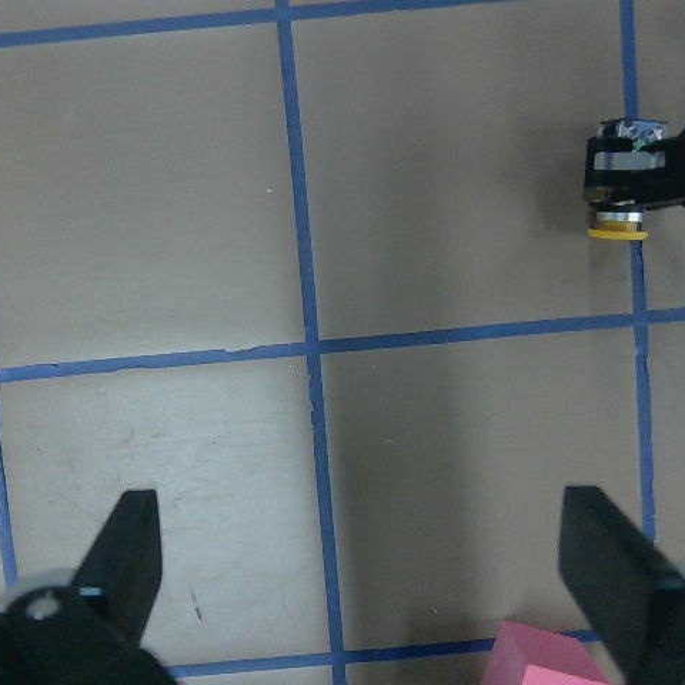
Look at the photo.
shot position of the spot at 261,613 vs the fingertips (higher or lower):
Lower.
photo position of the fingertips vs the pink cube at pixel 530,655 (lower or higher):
Higher.
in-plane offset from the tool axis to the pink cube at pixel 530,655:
14 centimeters right, 24 centimeters down.
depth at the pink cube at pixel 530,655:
47 centimeters.
